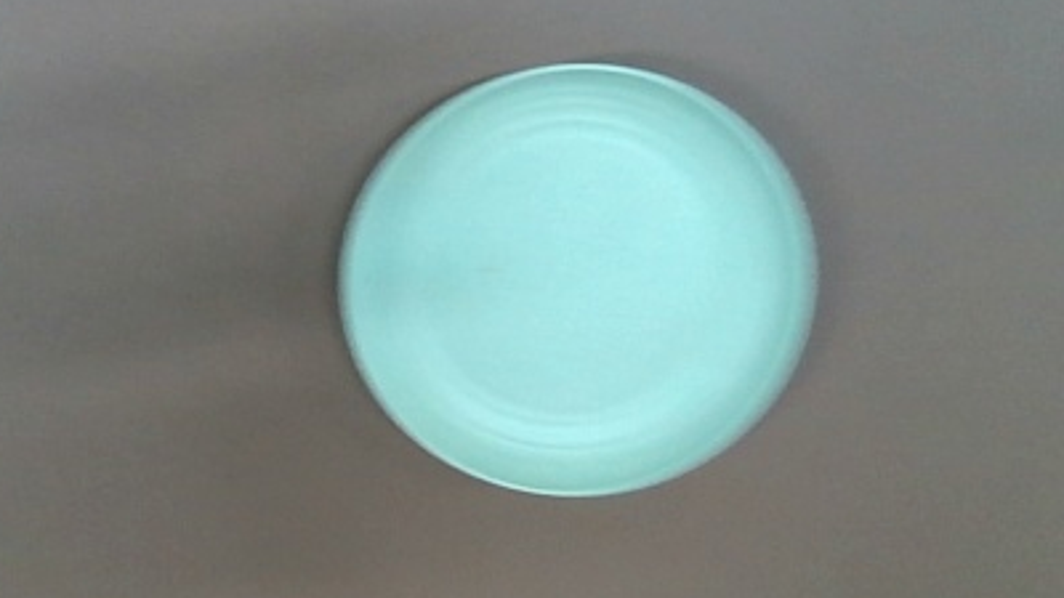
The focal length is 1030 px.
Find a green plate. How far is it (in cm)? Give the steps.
Position in the image: (578, 267)
Opposite edges: (341, 280), (815, 280)
Apparent size = 815 - 341 = 474 px
Physical size ~ 22.7 cm
Depth = focal length * physical size / apparent size = 1030 * 22.7 / 474 = 49.3 cm
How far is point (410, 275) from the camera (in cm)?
51.8
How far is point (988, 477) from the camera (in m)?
0.530
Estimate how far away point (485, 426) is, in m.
0.539
